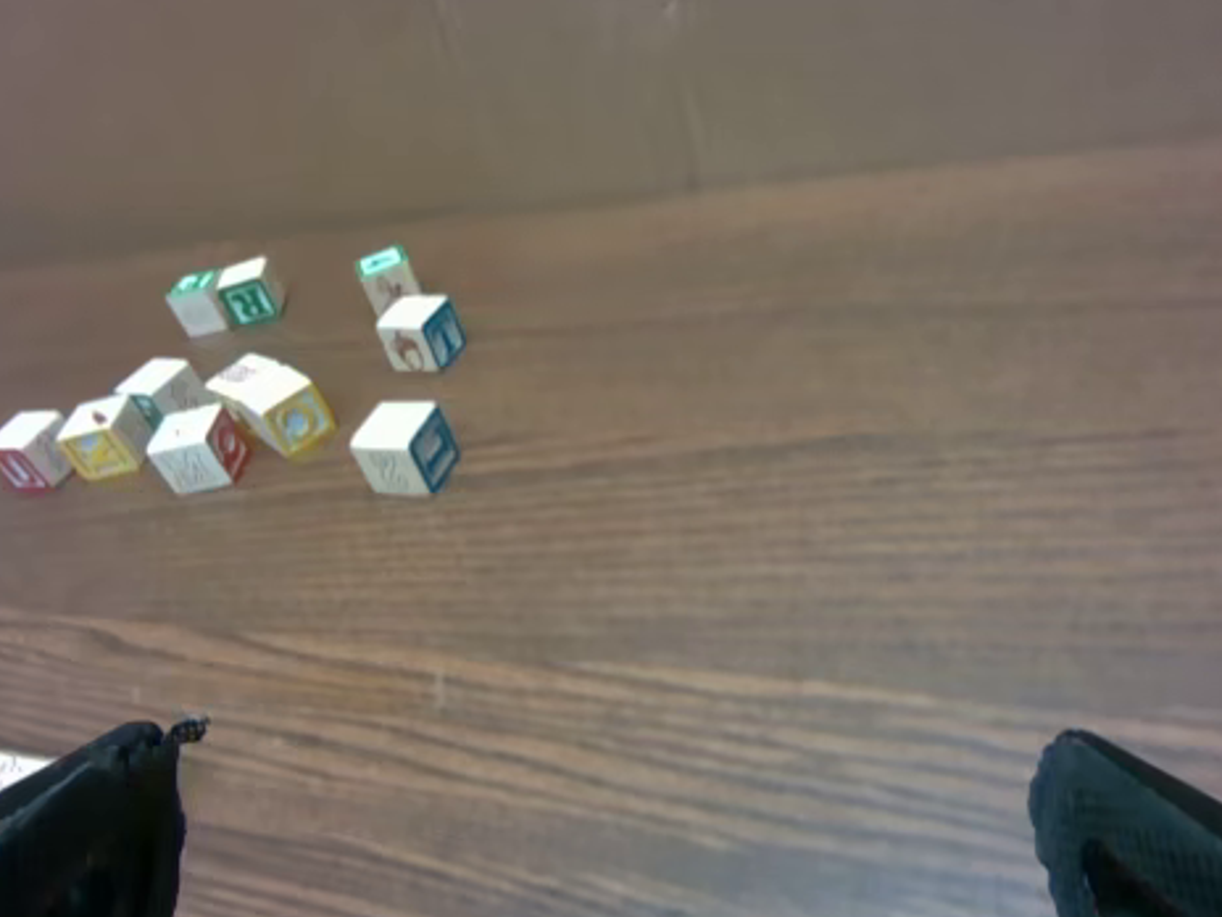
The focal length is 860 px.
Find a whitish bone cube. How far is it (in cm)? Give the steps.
Location: (22, 451)
Endpoints: (10, 422), (62, 481)
Size in the image = sqrt((62 - 10)**2 + (481 - 422)**2) = 79 px
Real size ~ 4.1 cm
Distance from the camera = focal length * real size / size in the image = 860 * 4.1 / 79 = 44.6 cm
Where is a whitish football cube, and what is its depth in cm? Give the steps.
Location: (404, 446)
Endpoints: (351, 447), (456, 447)
Size in the image = 456 - 351 = 105 px
Real size ~ 4.5 cm
Distance from the camera = focal length * real size / size in the image = 860 * 4.5 / 105 = 36.9 cm
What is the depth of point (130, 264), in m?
0.71
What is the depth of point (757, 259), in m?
0.48
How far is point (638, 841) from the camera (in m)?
0.24
